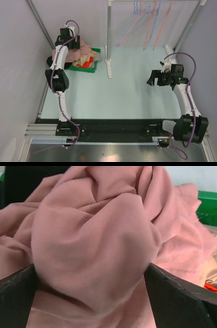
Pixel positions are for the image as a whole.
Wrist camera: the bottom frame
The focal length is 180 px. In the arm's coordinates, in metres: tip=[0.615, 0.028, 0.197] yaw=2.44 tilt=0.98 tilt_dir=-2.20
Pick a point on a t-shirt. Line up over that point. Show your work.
T-shirt: at (96, 239)
Where the gripper would land: (90, 267)
Offset right in the picture ≈ 0.007 m
Offset up in the picture ≈ 0.019 m
Picture right, in the arm's axes = (cos(yaw), sin(yaw)) = (cos(2.44), sin(2.44)) = (-0.764, 0.645)
Picture up, in the arm's axes = (-sin(yaw), cos(yaw)) = (-0.645, -0.764)
Move = offset right · picture right + offset up · picture up = 0.007 · (-0.764, 0.645) + 0.019 · (-0.645, -0.764) = (-0.018, -0.010) m
Target = tip + move = (0.615, 0.028) + (-0.018, -0.010) = (0.597, 0.018) m
Length of the move = √((-0.018)² + (-0.010)²) = 0.021 m
Lined up before moving (within 0.02 m)? 0.021 ≥ 0.02, so no
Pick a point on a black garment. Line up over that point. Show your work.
Black garment: at (21, 178)
Where the gripper would land: (90, 267)
Offset right in the picture ≈ -0.069 m
Offset up in the picture ≈ 0.086 m
Picture right, in the arm's axes = (cos(yaw), sin(yaw)) = (cos(2.44), sin(2.44)) = (-0.764, 0.645)
Picture up, in the arm's axes = (-sin(yaw), cos(yaw)) = (-0.645, -0.764)
Move = offset right · picture right + offset up · picture up = -0.069 · (-0.764, 0.645) + 0.086 · (-0.645, -0.764) = (-0.003, -0.110) m
Target = tip + move = (0.615, 0.028) + (-0.003, -0.110) = (0.612, -0.082) m
Length of the move = √((-0.003)² + (-0.110)²) = 0.110 m
Lined up before moving (within 0.02 m)? 0.110 ≥ 0.02, so no
